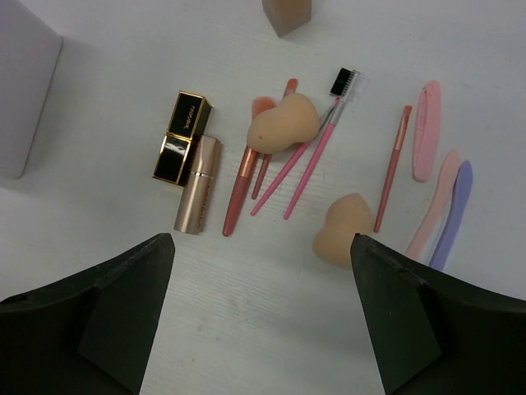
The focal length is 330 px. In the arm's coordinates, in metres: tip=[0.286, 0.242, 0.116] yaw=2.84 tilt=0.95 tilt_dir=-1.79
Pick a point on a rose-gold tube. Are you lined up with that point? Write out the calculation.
Rose-gold tube: pixel (198, 189)
Going straight down, the gripper lands at: (279, 234)
Gap right in the picture ≈ -0.061 m
Gap up in the picture ≈ 0.035 m
Picture right, in the arm's axes = (cos(yaw), sin(yaw)) = (cos(2.84), sin(2.84)) = (-0.955, 0.297)
Picture up, in the arm's axes = (-sin(yaw), cos(yaw)) = (-0.297, -0.955)
Move = gap right × picture right + gap up × picture up = -0.061 × (-0.955, 0.297) + 0.035 × (-0.297, -0.955) = (0.048, -0.052) m
New position = tip + move = (0.286, 0.242) + (0.048, -0.052) = (0.334, 0.190) m
Distance to move = √(0.048² + (-0.052)²) = 0.071 m
Lined up (within 0.02 m)? 0.071 ≥ 0.02, so no
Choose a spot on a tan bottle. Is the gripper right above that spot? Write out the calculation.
Tan bottle: pixel (288, 16)
Going straight down, the gripper lands at: (279, 234)
Gap right in the picture ≈ 0.011 m
Gap up in the picture ≈ 0.169 m
Picture right, in the arm's axes = (cos(yaw), sin(yaw)) = (cos(2.84), sin(2.84)) = (-0.955, 0.297)
Picture up, in the arm's axes = (-sin(yaw), cos(yaw)) = (-0.297, -0.955)
Move = gap right × picture right + gap up × picture up = 0.011 × (-0.955, 0.297) + 0.169 × (-0.297, -0.955) = (-0.061, -0.158) m
New position = tip + move = (0.286, 0.242) + (-0.061, -0.158) = (0.225, 0.084) m
Distance to move = √((-0.061)² + (-0.158)²) = 0.169 m
Lined up (within 0.02 m)? 0.169 ≥ 0.02, so no
